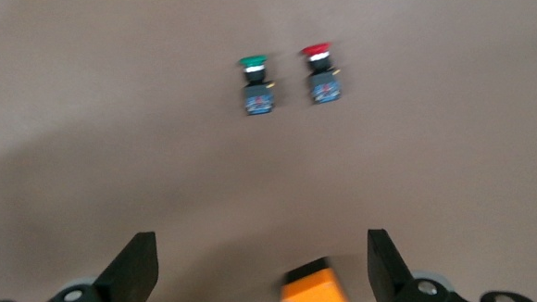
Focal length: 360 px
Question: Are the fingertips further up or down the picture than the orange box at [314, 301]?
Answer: Up

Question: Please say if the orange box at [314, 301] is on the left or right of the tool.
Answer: Right

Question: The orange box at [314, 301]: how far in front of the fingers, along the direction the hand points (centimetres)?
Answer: Around 30.4 centimetres

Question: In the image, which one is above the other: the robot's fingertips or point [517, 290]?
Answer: The robot's fingertips

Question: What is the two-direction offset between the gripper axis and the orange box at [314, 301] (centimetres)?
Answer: 5.3 centimetres right and 24.9 centimetres down

